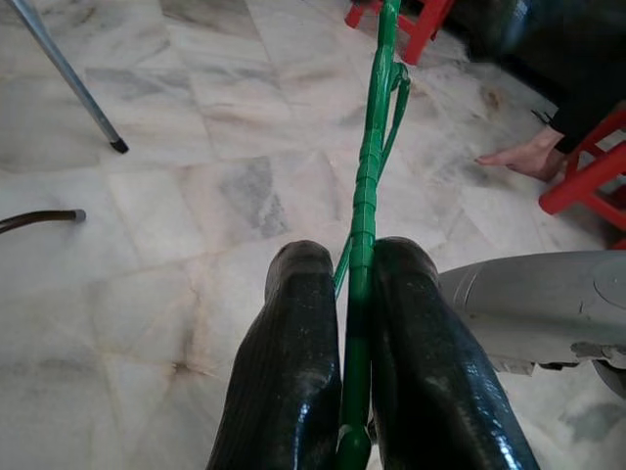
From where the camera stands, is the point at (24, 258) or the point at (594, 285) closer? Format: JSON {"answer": "point at (594, 285)"}
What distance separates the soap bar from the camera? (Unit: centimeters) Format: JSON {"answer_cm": null}
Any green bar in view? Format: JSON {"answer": true}
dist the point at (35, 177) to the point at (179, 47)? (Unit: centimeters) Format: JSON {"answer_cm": 61.5}
